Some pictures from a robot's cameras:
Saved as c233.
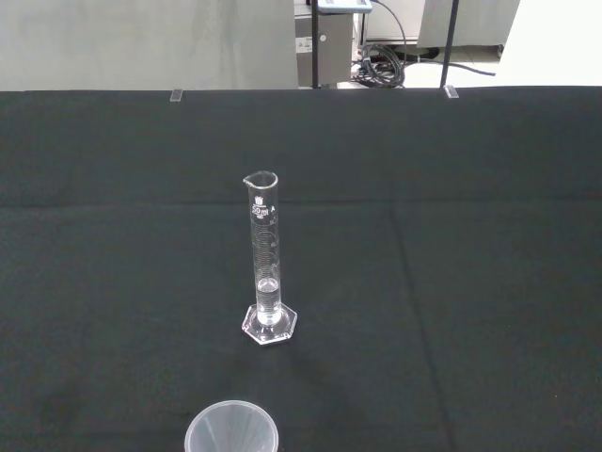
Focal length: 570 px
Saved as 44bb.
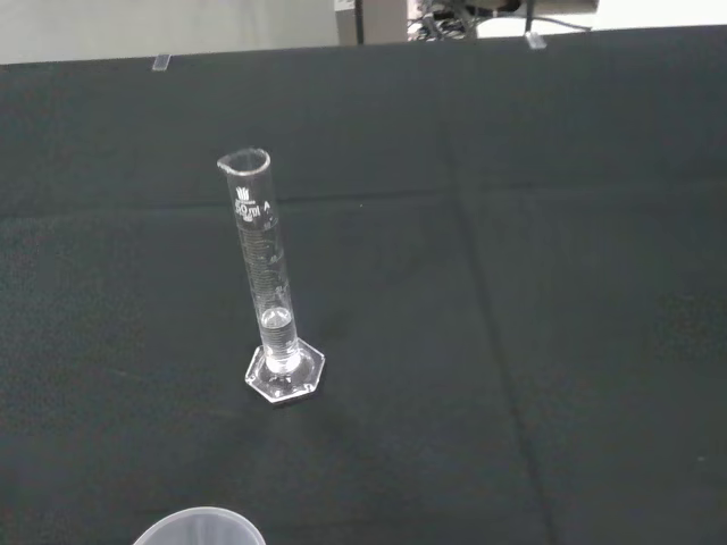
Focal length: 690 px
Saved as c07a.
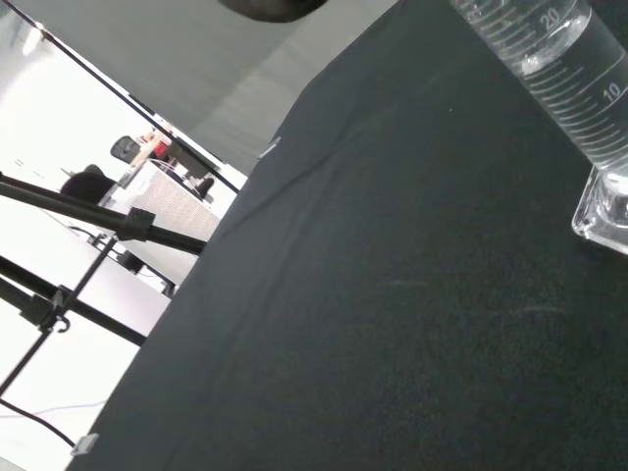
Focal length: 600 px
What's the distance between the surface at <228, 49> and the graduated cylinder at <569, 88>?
69.8 in
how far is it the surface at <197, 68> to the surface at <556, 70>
72.6 in
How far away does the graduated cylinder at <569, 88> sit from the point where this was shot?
6.7 in
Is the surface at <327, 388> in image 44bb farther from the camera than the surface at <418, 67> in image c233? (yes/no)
No
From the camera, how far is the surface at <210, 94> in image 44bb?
33.7 in
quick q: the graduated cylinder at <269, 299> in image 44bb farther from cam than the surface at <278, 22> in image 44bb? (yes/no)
No
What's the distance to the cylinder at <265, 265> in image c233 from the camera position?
22.3 in
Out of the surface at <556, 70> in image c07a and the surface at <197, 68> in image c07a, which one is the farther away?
The surface at <197, 68> in image c07a
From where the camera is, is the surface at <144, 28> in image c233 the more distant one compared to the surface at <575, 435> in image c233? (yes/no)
Yes
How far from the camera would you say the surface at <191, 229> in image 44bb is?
26.3 in
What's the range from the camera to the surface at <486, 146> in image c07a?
12.2 in
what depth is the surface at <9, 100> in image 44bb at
33.9 in
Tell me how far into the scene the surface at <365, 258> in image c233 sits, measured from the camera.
28.3 in
